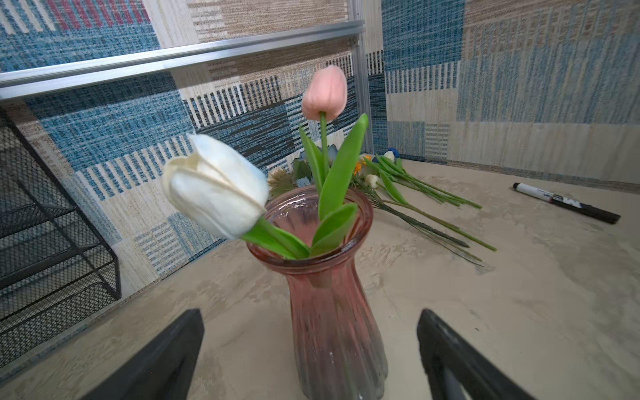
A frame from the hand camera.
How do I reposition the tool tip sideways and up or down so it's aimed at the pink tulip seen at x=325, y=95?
Right: 0.012 m; up: 0.074 m.

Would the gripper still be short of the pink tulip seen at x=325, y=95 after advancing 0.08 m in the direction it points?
Yes.

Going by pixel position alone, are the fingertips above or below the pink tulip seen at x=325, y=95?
Below.

